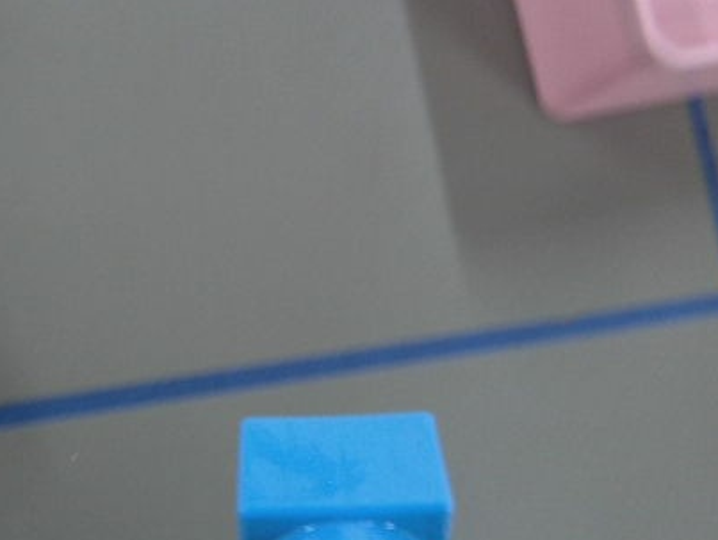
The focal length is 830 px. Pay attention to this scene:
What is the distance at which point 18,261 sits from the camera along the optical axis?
13.78 inches

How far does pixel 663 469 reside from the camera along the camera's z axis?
414mm

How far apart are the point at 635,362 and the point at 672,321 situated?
2.9cm

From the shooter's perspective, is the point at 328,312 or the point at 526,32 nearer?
the point at 328,312

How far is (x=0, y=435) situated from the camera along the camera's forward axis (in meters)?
0.341

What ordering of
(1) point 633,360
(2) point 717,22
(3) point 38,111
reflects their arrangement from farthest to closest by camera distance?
(2) point 717,22 → (1) point 633,360 → (3) point 38,111

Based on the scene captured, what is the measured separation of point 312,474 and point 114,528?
0.772 ft

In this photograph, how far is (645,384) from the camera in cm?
41.6

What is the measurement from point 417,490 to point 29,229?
26.5 cm

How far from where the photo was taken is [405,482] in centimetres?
14.5

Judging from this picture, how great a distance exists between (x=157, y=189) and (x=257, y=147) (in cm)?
5.1

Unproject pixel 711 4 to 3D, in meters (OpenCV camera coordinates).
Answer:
(0.186, -0.141, 0.451)

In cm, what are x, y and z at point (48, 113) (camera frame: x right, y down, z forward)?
(-13.9, -7.1, 36.0)

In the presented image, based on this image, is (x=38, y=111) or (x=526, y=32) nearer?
(x=38, y=111)

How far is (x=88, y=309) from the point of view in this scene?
35.5 cm

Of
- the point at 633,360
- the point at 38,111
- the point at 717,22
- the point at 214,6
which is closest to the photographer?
the point at 38,111

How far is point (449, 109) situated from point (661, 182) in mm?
115

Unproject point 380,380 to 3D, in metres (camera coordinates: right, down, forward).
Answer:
(0.009, 0.050, 0.384)

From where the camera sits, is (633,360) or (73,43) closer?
(73,43)

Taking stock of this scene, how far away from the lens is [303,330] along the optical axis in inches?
14.89

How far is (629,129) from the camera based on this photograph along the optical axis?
0.432 m

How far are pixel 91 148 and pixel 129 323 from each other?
0.081m

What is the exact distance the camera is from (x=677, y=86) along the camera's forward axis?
380 mm
